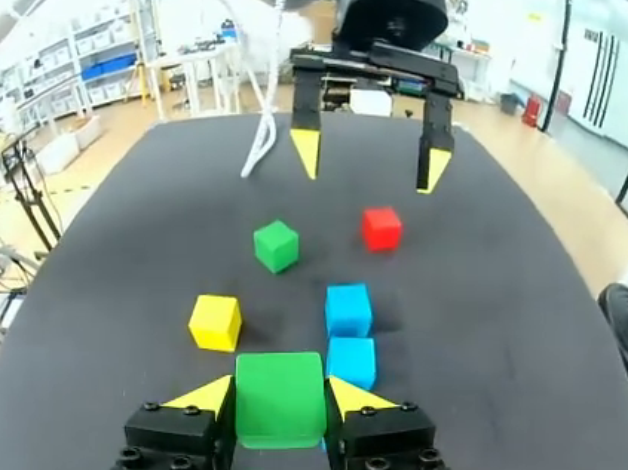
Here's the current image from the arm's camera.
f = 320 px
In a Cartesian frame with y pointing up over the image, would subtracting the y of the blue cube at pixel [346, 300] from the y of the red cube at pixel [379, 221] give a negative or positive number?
positive
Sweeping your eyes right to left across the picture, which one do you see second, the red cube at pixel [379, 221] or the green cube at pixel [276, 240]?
the green cube
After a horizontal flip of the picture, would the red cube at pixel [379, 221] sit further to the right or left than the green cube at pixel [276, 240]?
left
